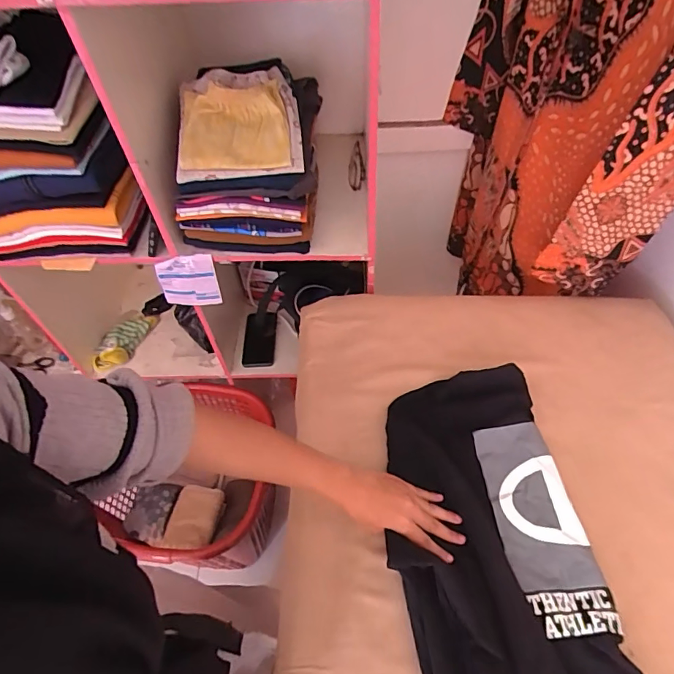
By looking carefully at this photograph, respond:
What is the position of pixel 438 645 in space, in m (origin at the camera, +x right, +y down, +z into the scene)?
(0.107, 0.324, 0.475)

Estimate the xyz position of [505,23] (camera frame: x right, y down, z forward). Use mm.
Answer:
(274, -509, 736)

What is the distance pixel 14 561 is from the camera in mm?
205

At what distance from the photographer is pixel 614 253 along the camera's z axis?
70.3 cm

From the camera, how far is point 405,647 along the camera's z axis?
484 millimetres

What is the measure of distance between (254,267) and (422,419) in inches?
26.92

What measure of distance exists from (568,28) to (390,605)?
80.0 cm

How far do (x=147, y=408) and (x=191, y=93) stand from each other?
570 mm

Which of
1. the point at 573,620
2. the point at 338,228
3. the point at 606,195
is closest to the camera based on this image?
the point at 573,620

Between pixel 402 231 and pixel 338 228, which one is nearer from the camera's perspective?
pixel 338 228

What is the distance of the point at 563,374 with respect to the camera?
26.60 inches

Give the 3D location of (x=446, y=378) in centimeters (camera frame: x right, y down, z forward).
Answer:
(16.4, 6.2, 68.0)

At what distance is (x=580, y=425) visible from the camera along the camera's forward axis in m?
0.637

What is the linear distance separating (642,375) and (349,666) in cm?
55.7

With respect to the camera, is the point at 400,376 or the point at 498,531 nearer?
the point at 498,531

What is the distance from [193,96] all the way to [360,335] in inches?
18.23

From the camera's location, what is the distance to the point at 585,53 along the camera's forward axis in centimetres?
64.2

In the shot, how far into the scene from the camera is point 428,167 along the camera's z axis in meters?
1.083

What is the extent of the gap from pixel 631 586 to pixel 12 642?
0.593 metres

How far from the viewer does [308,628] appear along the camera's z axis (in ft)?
1.698

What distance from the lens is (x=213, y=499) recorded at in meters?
1.111

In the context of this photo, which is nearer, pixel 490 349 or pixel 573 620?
pixel 573 620

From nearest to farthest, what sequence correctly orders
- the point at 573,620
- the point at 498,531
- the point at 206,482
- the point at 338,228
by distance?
the point at 573,620 → the point at 498,531 → the point at 338,228 → the point at 206,482
